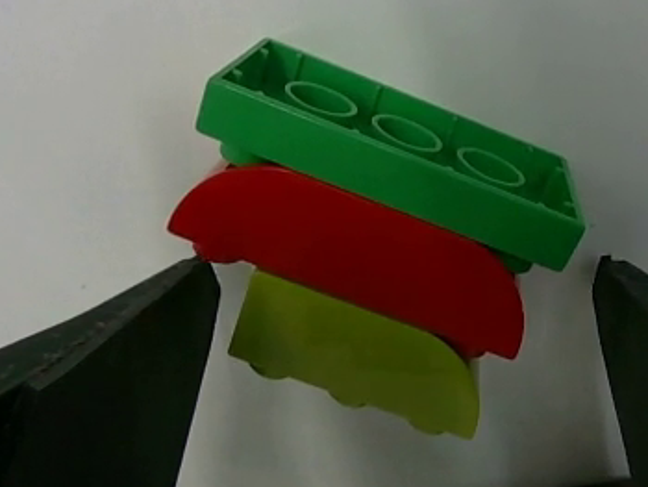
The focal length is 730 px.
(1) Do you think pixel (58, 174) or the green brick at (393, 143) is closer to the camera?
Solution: The green brick at (393, 143) is nearer the lens.
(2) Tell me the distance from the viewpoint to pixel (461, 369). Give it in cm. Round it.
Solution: Estimated at 13 centimetres.
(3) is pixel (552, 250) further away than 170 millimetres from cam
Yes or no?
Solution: no
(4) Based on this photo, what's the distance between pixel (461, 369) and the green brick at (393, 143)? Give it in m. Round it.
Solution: My estimate is 0.04 metres.
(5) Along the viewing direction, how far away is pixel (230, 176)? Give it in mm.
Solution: 121 millimetres.
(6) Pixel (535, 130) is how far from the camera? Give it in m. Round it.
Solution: 0.14 metres.
